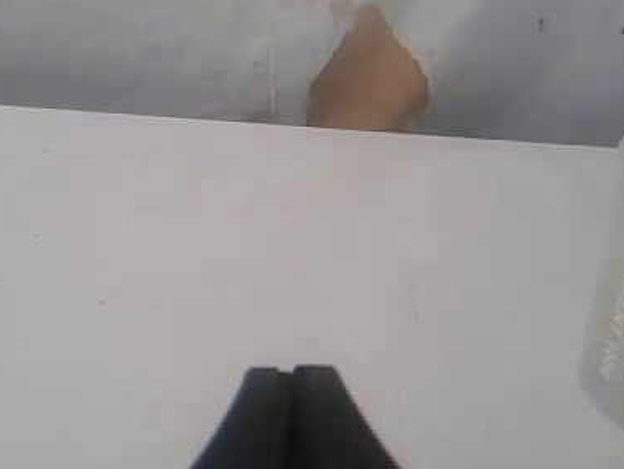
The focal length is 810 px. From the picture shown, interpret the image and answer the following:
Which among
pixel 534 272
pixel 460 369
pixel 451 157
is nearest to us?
pixel 460 369

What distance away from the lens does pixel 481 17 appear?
730mm

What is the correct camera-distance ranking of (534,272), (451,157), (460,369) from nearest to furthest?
(460,369), (534,272), (451,157)

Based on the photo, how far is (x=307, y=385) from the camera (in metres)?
0.110

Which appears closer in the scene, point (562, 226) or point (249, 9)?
point (562, 226)

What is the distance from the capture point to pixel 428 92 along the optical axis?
2.509 feet

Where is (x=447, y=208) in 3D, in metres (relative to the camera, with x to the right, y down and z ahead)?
(0.101, -0.020, 0.613)

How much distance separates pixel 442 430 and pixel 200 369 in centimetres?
12.7

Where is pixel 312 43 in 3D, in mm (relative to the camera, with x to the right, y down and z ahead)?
(0, -179, 751)

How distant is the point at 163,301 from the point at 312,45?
358 mm

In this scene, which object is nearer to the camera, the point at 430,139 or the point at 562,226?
the point at 562,226

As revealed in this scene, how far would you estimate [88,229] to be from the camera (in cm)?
55.3

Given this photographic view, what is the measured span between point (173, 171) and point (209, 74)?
6.50 inches

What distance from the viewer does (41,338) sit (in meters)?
0.445

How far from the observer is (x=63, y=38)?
75.7 cm

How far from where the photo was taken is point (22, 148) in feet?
2.184

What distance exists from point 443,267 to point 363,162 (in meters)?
0.173

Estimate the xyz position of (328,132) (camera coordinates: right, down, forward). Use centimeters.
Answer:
(1.5, -9.4, 73.9)

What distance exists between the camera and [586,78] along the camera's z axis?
755mm

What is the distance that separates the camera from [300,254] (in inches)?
21.25

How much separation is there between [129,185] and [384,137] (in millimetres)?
243

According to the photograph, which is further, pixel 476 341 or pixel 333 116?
pixel 333 116

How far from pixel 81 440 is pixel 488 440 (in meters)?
0.193
